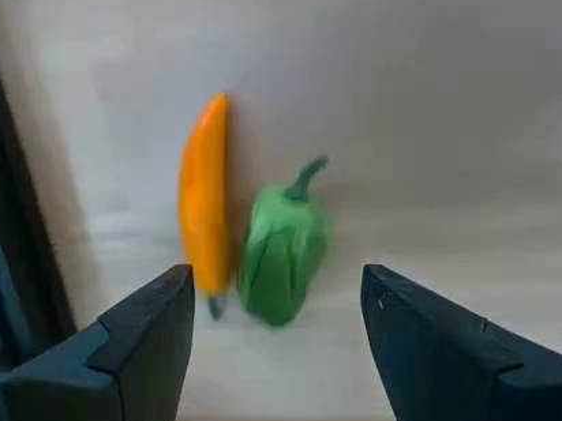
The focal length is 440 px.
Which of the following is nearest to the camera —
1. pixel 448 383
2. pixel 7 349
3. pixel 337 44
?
pixel 448 383

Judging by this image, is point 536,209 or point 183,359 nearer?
point 183,359

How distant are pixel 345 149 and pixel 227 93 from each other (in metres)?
0.037

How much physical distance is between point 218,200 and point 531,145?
0.081m

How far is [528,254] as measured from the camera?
0.400 feet

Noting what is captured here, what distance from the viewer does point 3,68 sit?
135mm

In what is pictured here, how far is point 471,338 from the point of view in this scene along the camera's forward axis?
0.071 metres

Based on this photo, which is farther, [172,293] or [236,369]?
[236,369]

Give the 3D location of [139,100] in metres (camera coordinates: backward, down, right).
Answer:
(-0.129, -0.033, -0.043)

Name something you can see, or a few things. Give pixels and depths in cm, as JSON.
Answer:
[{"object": "green pepper", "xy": [281, 251], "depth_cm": 11.8}]

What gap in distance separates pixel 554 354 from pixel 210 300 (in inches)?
3.92

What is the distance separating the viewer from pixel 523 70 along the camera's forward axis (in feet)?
0.362

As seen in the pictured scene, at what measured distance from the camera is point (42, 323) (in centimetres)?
14.2

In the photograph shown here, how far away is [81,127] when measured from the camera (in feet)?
0.445

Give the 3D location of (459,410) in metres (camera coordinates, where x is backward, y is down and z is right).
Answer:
(-0.070, 0.031, 0.027)

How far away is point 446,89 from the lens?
11.4cm

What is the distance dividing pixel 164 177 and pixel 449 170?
8.1 cm

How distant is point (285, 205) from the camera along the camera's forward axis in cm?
11.9
